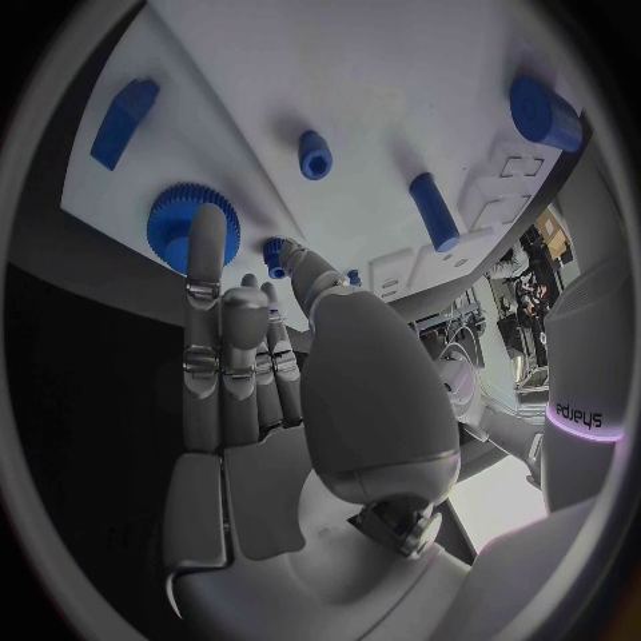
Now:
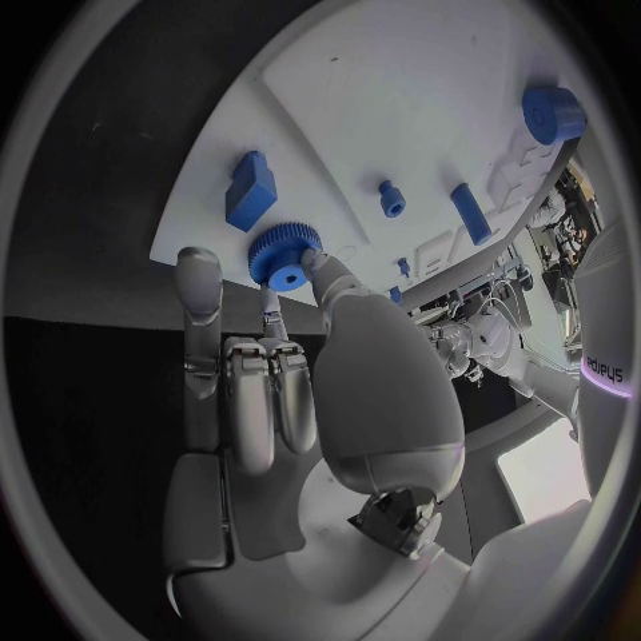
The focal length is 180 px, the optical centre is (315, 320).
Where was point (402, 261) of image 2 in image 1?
[353, 273]
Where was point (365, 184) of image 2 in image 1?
[278, 131]
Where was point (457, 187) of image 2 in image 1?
[417, 177]
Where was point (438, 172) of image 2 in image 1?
[392, 143]
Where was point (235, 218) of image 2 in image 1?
[100, 151]
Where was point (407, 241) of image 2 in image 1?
[358, 249]
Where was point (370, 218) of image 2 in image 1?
[295, 191]
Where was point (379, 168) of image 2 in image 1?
[297, 111]
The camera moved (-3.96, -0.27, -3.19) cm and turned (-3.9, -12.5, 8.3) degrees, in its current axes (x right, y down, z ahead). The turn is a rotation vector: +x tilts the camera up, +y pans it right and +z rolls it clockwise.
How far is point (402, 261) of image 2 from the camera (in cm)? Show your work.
Same point in image 1: (353, 273)
Lens distortion: too large to triangulate
Depth by eye ≈ 21.8 cm
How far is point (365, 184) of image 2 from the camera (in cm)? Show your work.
Same point in image 1: (278, 131)
Lens distortion: too large to triangulate
Depth by eye ≈ 8.8 cm
